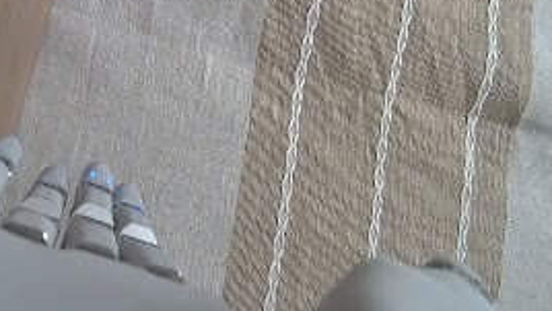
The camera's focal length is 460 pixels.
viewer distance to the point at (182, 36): 49.6 cm.
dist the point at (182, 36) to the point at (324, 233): 25.8 cm.
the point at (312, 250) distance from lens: 53.5 cm.
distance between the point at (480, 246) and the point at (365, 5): 28.9 cm.
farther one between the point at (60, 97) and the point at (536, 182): The point at (536, 182).
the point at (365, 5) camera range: 56.3 cm.
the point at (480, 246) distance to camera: 60.4 cm.
